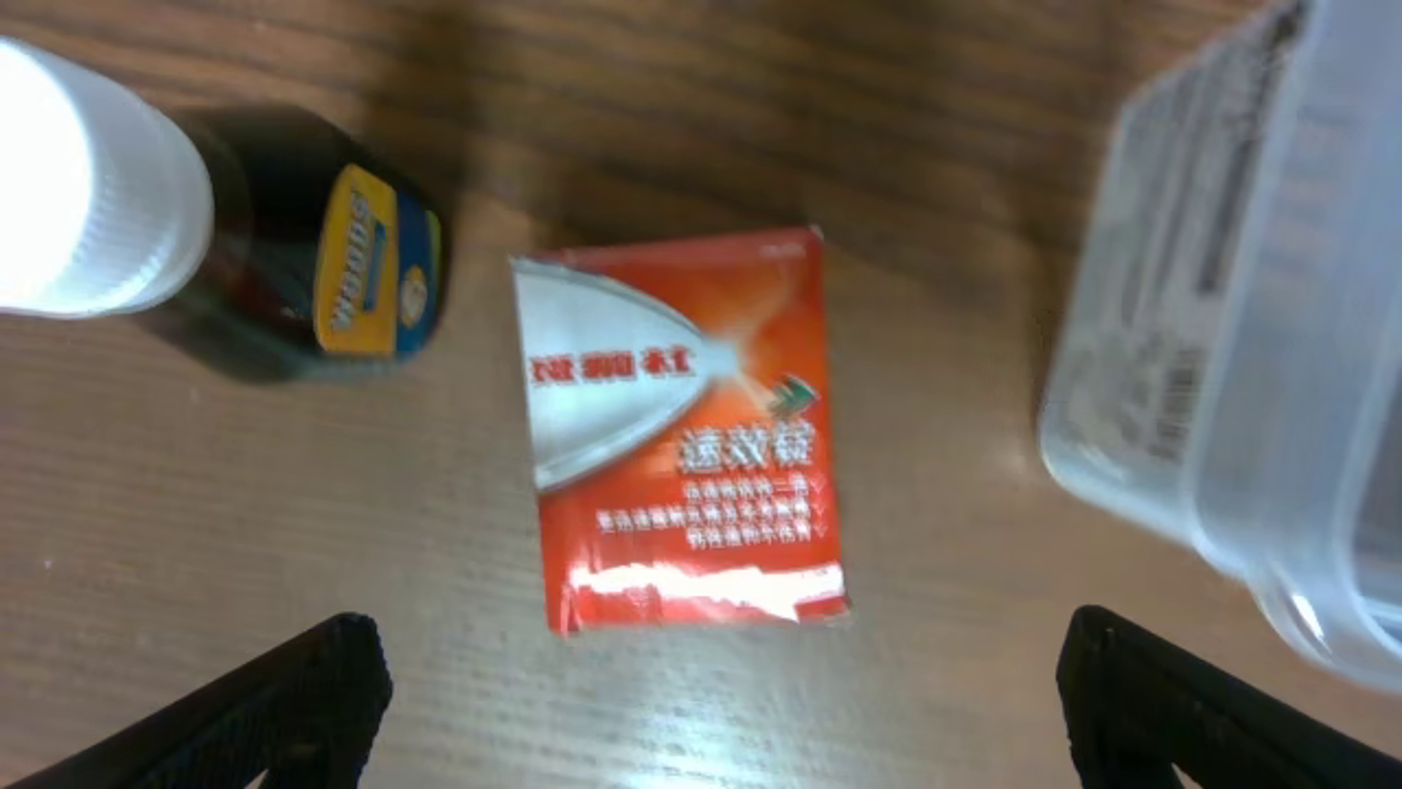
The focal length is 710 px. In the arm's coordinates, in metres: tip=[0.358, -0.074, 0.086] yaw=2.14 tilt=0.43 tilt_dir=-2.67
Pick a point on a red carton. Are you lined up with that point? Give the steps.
Red carton: at (673, 336)
Going straight down, the gripper lands at: (690, 539)
Gap right in the image ≈ -0.004 m
Gap up in the image ≈ 0.044 m
Image right, in the arm's axes = (cos(yaw), sin(yaw)) = (cos(2.14), sin(2.14)) = (-0.539, 0.842)
Image up, in the arm's axes = (-sin(yaw), cos(yaw)) = (-0.842, -0.539)
Move = gap right * image right + gap up * image up = -0.004 * (-0.539, 0.842) + 0.044 * (-0.842, -0.539) = (-0.035, -0.027) m
New position = tip + move = (0.358, -0.074) + (-0.035, -0.027) = (0.323, -0.101) m
Distance to move = sqrt((-0.035)^2 + (-0.027)^2) = 0.044 m
Lined up (within 0.02 m)? 0.044 >= 0.02, so no
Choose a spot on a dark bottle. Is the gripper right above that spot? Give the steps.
Dark bottle: at (255, 237)
Going straight down, the gripper lands at: (690, 539)
Gap right in the image ≈ -0.067 m
Gap up in the image ≈ 0.056 m
Image right, in the arm's axes = (cos(yaw), sin(yaw)) = (cos(2.14), sin(2.14)) = (-0.539, 0.842)
Image up, in the arm's axes = (-sin(yaw), cos(yaw)) = (-0.842, -0.539)
Move = gap right * image right + gap up * image up = -0.067 * (-0.539, 0.842) + 0.056 * (-0.842, -0.539) = (-0.011, -0.087) m
New position = tip + move = (0.358, -0.074) + (-0.011, -0.087) = (0.347, -0.161) m
Distance to move = sqrt((-0.011)^2 + (-0.087)^2) = 0.088 m
Lined up (within 0.02 m)? 0.088 >= 0.02, so no
